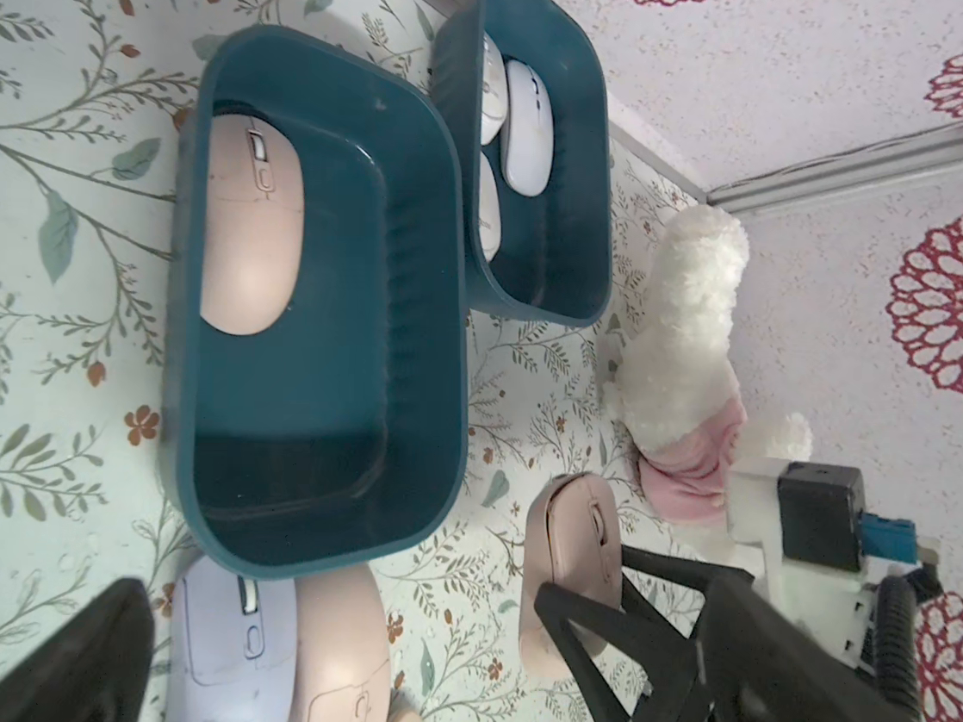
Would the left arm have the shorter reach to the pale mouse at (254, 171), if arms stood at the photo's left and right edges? Yes
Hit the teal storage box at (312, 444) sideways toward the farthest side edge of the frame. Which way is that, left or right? Right
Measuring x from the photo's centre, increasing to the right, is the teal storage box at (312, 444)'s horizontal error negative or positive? Negative
